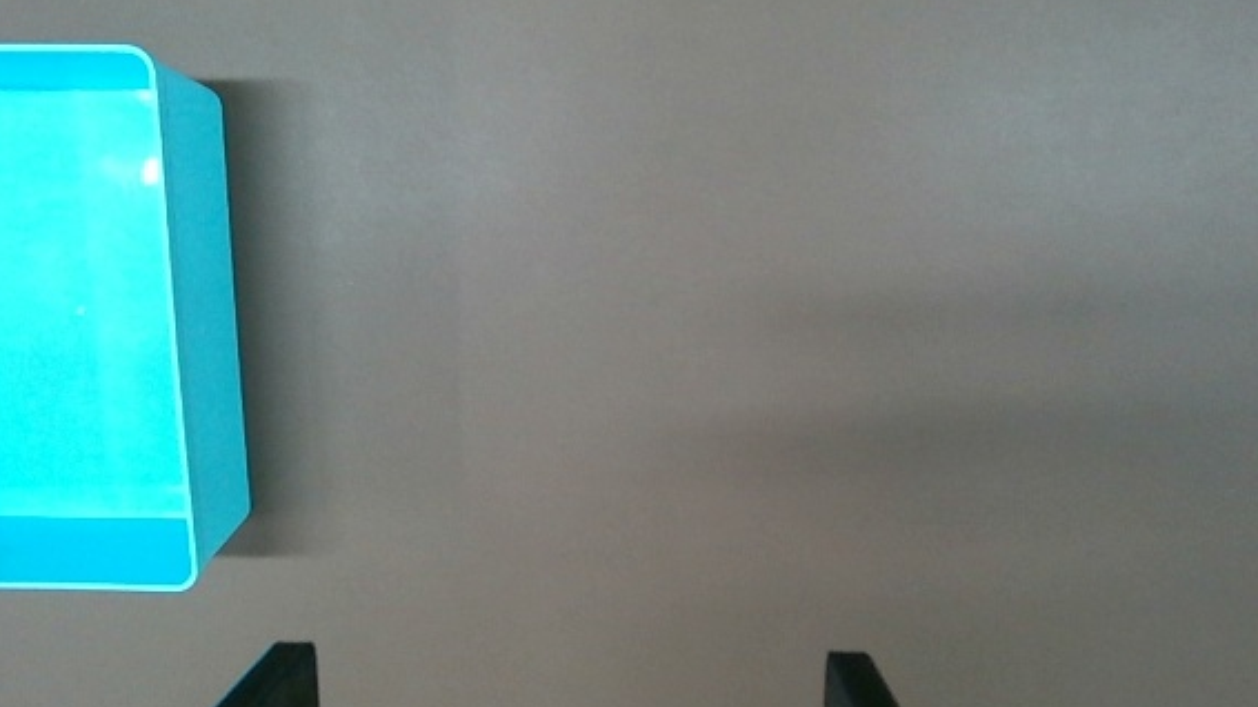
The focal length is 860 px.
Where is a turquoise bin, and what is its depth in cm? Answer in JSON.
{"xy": [74, 347], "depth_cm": 60.2}
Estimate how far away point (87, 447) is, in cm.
61.4
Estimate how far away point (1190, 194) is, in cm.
58.2
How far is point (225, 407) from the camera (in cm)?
58.0
